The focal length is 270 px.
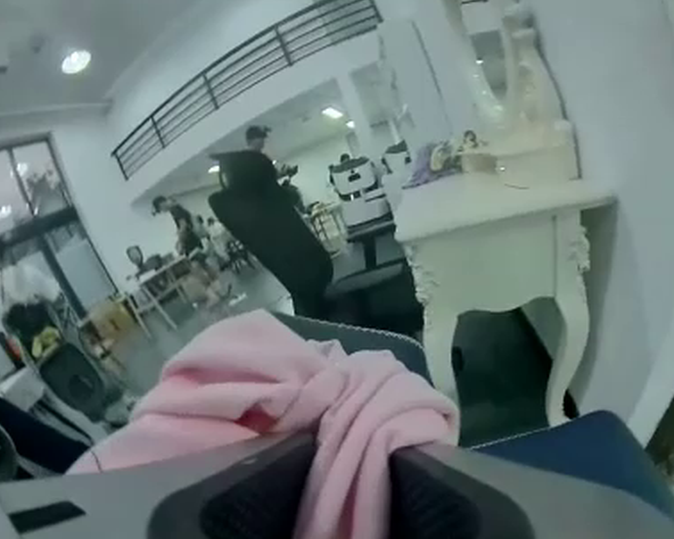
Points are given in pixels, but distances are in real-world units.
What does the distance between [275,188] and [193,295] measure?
3469 millimetres

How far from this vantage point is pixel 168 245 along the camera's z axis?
21.576 feet

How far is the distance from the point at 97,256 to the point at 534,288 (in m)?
7.526

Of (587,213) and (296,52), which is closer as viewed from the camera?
(587,213)

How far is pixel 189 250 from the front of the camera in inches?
140.45

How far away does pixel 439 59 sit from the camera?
1.481 metres

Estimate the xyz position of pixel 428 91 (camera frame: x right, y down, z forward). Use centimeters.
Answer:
(66.9, -134.3, 180.7)

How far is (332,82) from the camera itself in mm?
4009

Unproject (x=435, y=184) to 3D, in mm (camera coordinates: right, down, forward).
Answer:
(398, -351, 1051)

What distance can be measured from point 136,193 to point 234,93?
3.658m

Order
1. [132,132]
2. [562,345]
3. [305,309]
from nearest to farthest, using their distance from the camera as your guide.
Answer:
1. [562,345]
2. [305,309]
3. [132,132]

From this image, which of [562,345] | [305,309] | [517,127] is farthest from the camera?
[305,309]

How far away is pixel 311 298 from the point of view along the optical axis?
107.1cm

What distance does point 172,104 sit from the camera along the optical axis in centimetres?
475.5

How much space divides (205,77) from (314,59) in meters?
2.204

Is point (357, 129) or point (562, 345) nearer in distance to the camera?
point (562, 345)

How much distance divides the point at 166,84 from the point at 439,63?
5814 millimetres

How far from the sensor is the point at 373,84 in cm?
464.8

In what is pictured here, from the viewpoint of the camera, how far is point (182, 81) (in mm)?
4543

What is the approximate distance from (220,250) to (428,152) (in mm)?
3579

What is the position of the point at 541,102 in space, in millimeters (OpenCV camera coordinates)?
(485, -419, 514)

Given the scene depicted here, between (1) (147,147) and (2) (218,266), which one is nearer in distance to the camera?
(2) (218,266)

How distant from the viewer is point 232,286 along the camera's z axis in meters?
4.237
